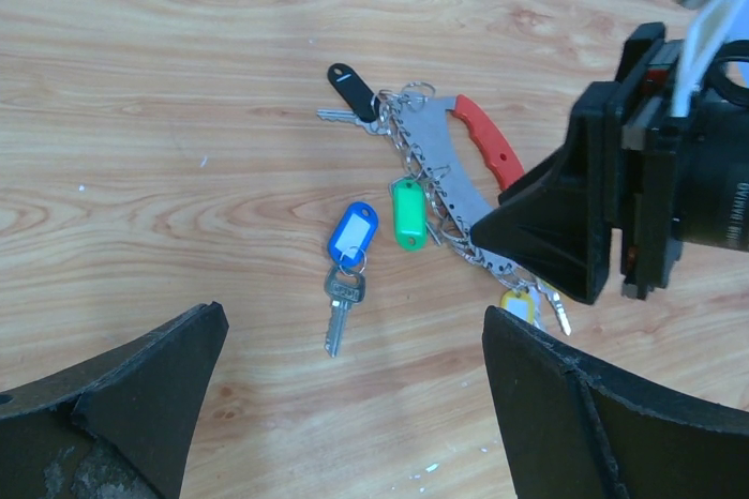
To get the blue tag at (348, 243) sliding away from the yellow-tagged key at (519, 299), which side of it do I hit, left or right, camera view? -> Right.
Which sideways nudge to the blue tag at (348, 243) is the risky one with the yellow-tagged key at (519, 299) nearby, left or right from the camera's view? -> Right.
